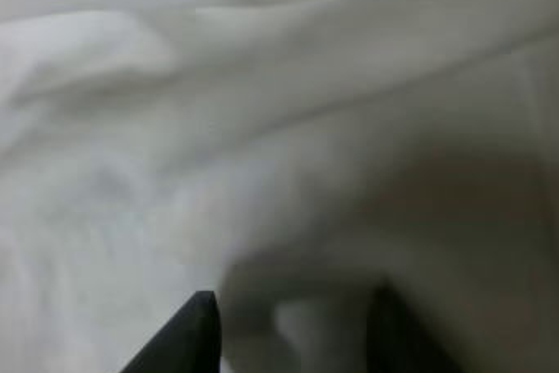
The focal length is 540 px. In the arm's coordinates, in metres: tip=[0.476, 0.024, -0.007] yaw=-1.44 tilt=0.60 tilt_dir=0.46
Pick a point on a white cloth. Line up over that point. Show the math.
White cloth: pixel (160, 81)
Where the gripper would land: (303, 324)
Gap right in the image ~ -0.032 m
Gap up in the image ~ 0.049 m
Image right, in the arm's axes = (cos(yaw), sin(yaw)) = (cos(-1.44), sin(-1.44)) = (0.130, -0.991)
Image up, in the arm's axes = (-sin(yaw), cos(yaw)) = (0.991, 0.130)
Move = gap right * image right + gap up * image up = -0.032 * (0.130, -0.991) + 0.049 * (0.991, 0.130) = (0.044, 0.038) m
Goal = tip + move = (0.476, 0.024) + (0.044, 0.038) = (0.520, 0.062) m
Length of the move = sqrt(0.044**2 + 0.038**2) = 0.058 m
Lined up before moving (within 0.02 m)? 0.058 >= 0.02, so no
